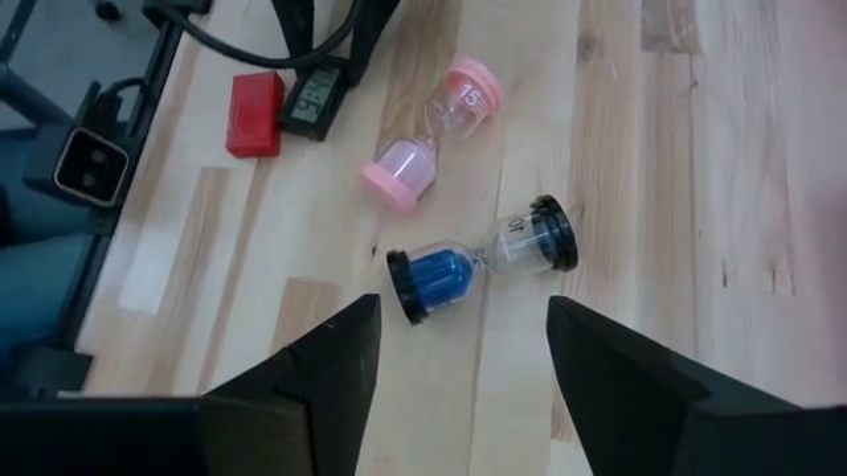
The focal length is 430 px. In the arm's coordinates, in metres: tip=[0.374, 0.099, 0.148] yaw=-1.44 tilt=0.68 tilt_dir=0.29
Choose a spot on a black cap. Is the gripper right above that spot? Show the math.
Black cap: at (395, 258)
Going straight down, the gripper lands at: (475, 347)
Offset right in the picture ≈ -0.043 m
Offset up in the picture ≈ 0.048 m
Picture right, in the arm's axes = (cos(yaw), sin(yaw)) = (cos(-1.44), sin(-1.44)) = (0.130, -0.991)
Picture up, in the arm's axes = (-sin(yaw), cos(yaw)) = (0.991, 0.130)
Move = offset right × picture right + offset up × picture up = -0.043 × (0.130, -0.991) + 0.048 × (0.991, 0.130) = (0.042, 0.049) m
Goal = tip + move = (0.374, 0.099) + (0.042, 0.049) = (0.416, 0.148) m
Distance to move = √(0.042² + 0.049²) = 0.065 m
Lined up (within 0.02 m)? 0.065 ≥ 0.02, so no
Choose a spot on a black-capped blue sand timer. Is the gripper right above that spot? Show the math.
Black-capped blue sand timer: at (527, 246)
Going straight down, the gripper lands at: (475, 347)
Offset right in the picture ≈ 0.031 m
Offset up in the picture ≈ 0.052 m
Picture right, in the arm's axes = (cos(yaw), sin(yaw)) = (cos(-1.44), sin(-1.44)) = (0.130, -0.991)
Picture up, in the arm's axes = (-sin(yaw), cos(yaw)) = (0.991, 0.130)
Move = offset right × picture right + offset up × picture up = 0.031 × (0.130, -0.991) + 0.052 × (0.991, 0.130) = (0.056, -0.024) m
Goal = tip + move = (0.374, 0.099) + (0.056, -0.024) = (0.430, 0.075) m
Distance to move = √(0.056² + (-0.024)²) = 0.061 m
Lined up (within 0.02 m)? 0.061 ≥ 0.02, so no
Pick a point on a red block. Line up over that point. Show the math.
Red block: at (257, 87)
Going straight down, the gripper lands at: (475, 347)
Offset right in the picture ≈ -0.151 m
Offset up in the picture ≈ 0.184 m
Picture right, in the arm's axes = (cos(yaw), sin(yaw)) = (cos(-1.44), sin(-1.44)) = (0.130, -0.991)
Picture up, in the arm's axes = (-sin(yaw), cos(yaw)) = (0.991, 0.130)
Move = offset right × picture right + offset up × picture up = -0.151 × (0.130, -0.991) + 0.184 × (0.991, 0.130) = (0.163, 0.174) m
Goal = tip + move = (0.374, 0.099) + (0.163, 0.174) = (0.537, 0.273) m
Distance to move = √(0.163² + 0.174²) = 0.238 m
Lined up already (within 0.02 m)? 0.238 ≥ 0.02, so no
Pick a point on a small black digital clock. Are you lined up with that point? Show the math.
Small black digital clock: at (319, 91)
Going straight down, the gripper lands at: (475, 347)
Offset right in the picture ≈ -0.105 m
Offset up in the picture ≈ 0.179 m
Picture right, in the arm's axes = (cos(yaw), sin(yaw)) = (cos(-1.44), sin(-1.44)) = (0.130, -0.991)
Picture up, in the arm's axes = (-sin(yaw), cos(yaw)) = (0.991, 0.130)
Move = offset right × picture right + offset up × picture up = -0.105 × (0.130, -0.991) + 0.179 × (0.991, 0.130) = (0.164, 0.127) m
Goal = tip + move = (0.374, 0.099) + (0.164, 0.127) = (0.538, 0.226) m
Distance to move = √(0.164² + 0.127²) = 0.207 m
Lined up (within 0.02 m)? 0.207 ≥ 0.02, so no
